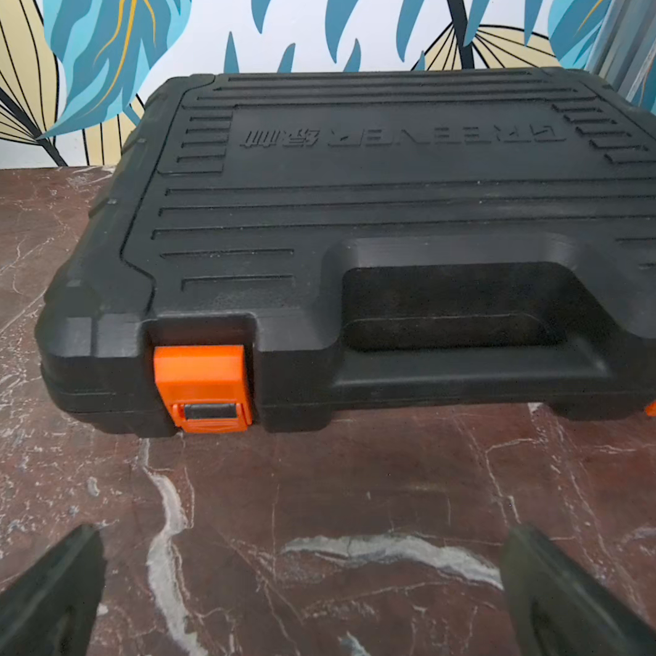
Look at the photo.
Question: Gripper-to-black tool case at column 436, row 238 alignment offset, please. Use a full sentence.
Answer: Relative to where the gripper currently aims, the black tool case lies 63 mm right and 27 mm up.

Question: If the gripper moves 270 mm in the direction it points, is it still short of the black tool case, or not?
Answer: no

